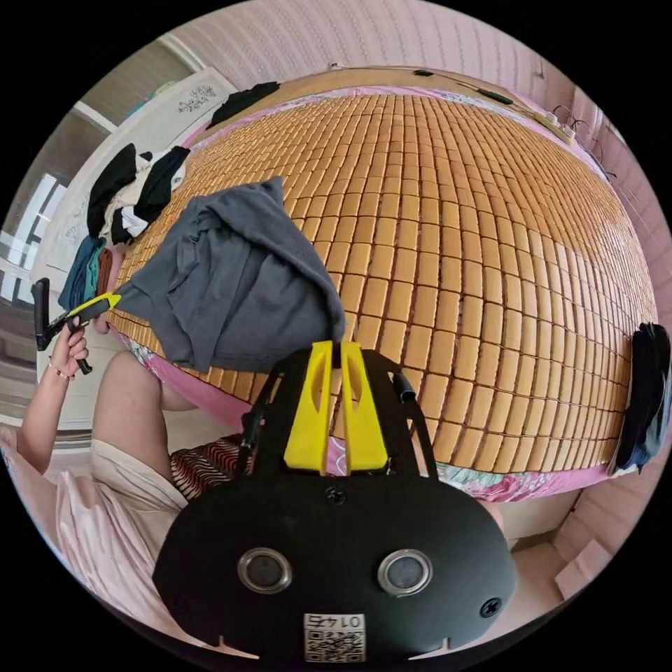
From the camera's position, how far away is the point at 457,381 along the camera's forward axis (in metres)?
0.148

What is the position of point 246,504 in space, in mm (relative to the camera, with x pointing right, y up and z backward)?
(-25, -44, -39)

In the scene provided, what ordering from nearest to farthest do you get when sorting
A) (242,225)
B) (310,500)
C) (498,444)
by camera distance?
(310,500)
(498,444)
(242,225)

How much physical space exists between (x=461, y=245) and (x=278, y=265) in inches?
7.36

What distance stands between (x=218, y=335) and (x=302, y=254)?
119mm

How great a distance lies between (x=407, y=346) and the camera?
0.163m

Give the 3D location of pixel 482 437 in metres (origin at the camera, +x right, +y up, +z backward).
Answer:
(0.130, -0.085, -0.134)

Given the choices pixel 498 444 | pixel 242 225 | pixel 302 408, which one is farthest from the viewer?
pixel 242 225

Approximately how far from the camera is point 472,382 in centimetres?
14.5

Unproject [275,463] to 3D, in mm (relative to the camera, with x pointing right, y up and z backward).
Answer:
(-20, -39, -55)

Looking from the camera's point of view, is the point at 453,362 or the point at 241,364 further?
the point at 241,364

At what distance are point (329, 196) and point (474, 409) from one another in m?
0.286

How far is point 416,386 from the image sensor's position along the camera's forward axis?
0.156 m

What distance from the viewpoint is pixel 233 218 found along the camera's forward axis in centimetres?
17.9

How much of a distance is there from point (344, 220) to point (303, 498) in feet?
0.779

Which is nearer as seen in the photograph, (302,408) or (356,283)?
(302,408)

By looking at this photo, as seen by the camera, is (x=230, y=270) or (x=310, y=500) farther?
(x=230, y=270)

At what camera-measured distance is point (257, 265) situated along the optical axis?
18.8 centimetres

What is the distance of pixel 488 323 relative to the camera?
147mm

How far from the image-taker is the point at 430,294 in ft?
0.538

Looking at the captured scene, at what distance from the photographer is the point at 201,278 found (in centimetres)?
19.1

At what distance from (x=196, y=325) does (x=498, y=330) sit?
11.89 inches

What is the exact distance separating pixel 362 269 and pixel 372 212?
77mm
